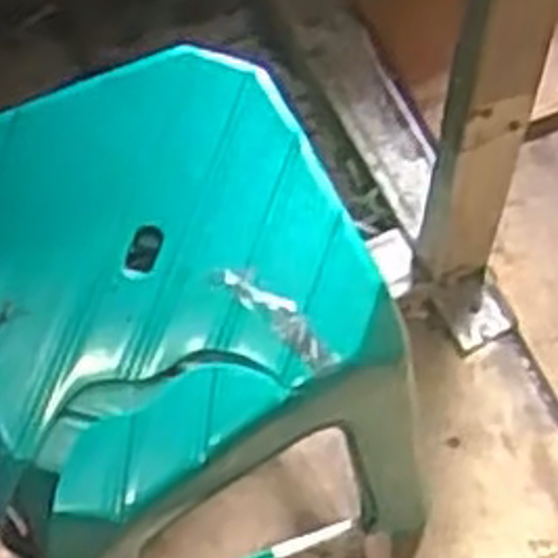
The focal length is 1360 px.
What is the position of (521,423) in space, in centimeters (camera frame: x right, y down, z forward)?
(24.4, 14.5, 135.1)

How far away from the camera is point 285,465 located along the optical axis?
130.0 cm

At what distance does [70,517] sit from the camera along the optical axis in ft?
2.800

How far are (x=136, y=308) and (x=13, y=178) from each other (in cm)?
12.3

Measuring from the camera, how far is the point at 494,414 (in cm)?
135.2

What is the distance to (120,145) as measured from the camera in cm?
93.7

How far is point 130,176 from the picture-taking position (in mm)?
931

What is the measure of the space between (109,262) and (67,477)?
146 mm

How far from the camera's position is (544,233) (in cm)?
143.4

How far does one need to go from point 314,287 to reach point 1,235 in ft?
0.692

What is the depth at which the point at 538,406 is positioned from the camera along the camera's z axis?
1.362 meters

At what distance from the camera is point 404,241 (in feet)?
4.503

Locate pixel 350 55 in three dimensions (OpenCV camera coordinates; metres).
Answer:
(0.075, -0.233, 1.431)

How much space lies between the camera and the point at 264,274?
3.001ft

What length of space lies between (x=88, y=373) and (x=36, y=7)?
0.685 metres

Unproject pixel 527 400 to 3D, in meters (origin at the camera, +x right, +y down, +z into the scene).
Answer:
(0.252, 0.123, 1.363)

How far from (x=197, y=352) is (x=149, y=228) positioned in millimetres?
90

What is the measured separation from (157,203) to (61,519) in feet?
0.721
